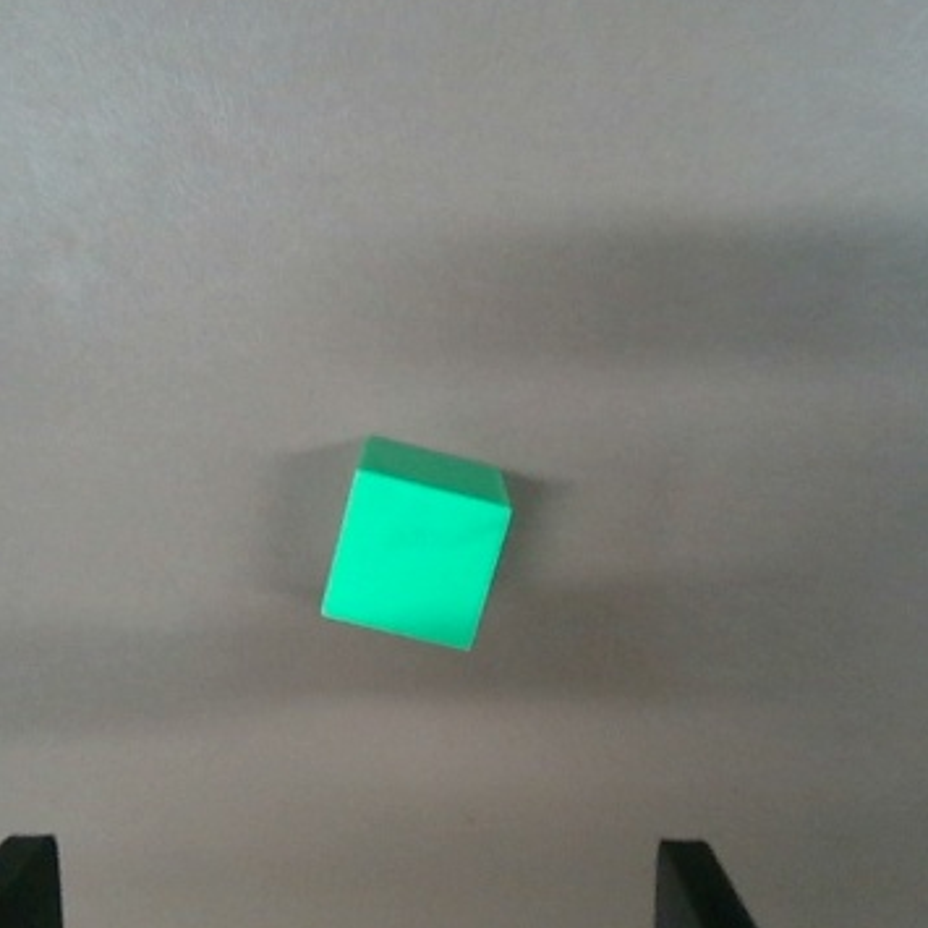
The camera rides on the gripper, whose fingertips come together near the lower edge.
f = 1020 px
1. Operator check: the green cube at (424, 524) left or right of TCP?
right
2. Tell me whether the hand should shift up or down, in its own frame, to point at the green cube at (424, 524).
up
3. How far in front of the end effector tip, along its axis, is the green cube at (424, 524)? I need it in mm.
around 54 mm
